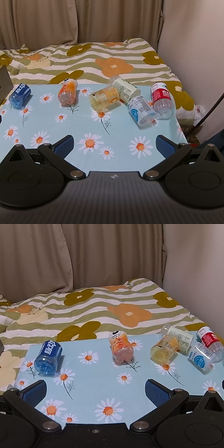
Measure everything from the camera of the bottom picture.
closer to viewer the flowered striped quilt at (98,310) vs the pale green-label cup at (179,336): pale green-label cup
the orange cup at (120,348) span across (cm): 5.5
the orange cup at (120,348) depth estimate (cm): 40.3
approx. length of the orange cup at (120,348) (cm): 9.3
the blue cup at (48,357) depth (cm): 39.2
